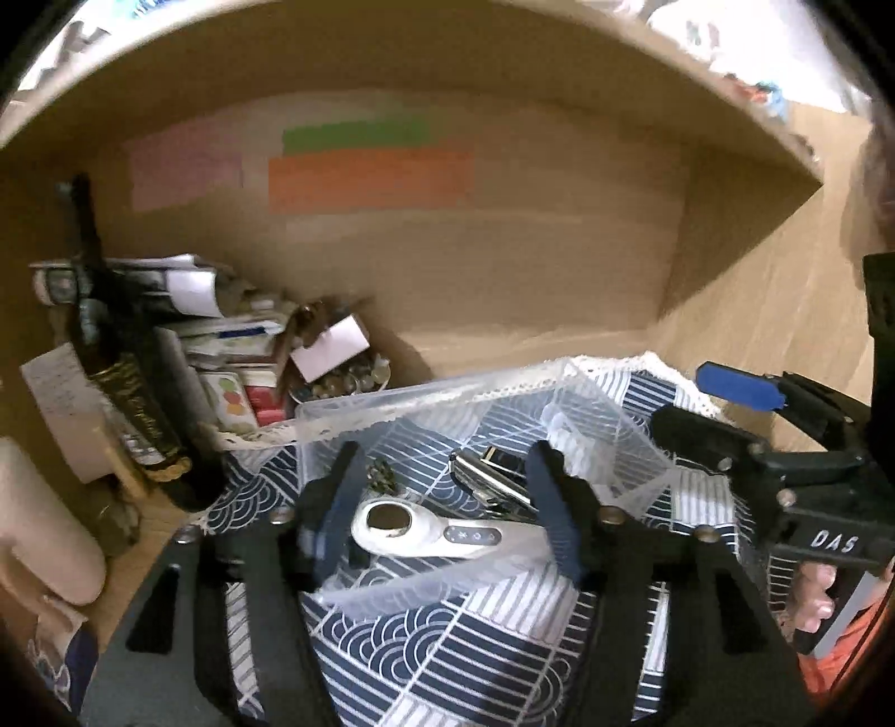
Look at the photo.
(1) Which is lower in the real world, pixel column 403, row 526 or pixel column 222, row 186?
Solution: Pixel column 403, row 526.
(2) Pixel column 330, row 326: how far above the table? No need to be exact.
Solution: 9 cm.
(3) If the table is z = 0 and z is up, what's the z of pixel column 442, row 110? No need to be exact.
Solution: 29 cm.
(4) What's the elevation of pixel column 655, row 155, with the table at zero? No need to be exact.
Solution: 29 cm.
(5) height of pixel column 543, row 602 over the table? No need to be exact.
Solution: 0 cm.
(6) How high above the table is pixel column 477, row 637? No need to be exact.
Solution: 0 cm.
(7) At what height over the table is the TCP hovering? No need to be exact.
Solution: 14 cm.
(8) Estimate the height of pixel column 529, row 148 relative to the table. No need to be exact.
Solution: 26 cm.
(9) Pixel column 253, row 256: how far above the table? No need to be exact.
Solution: 15 cm.
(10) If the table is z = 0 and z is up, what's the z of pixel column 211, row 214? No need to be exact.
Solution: 20 cm.
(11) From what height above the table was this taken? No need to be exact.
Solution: 25 cm.
